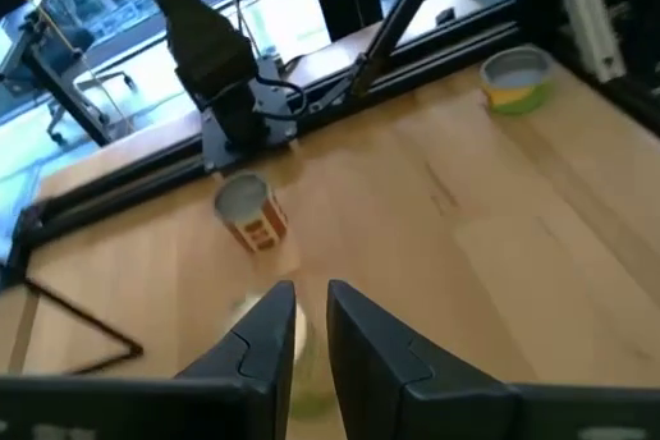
Say the depth of the pink-labelled can at pixel x=247, y=207. Use millimeters.
Answer:
~416 millimeters
Give me the longest visible dimension of the pink-labelled can at pixel x=247, y=207. Use millimeters.
Answer:
~85 millimeters
Is the pink-labelled can at pixel x=247, y=207 small enough across to fit a 40 millimeters opening? Yes or no?
Answer:
no
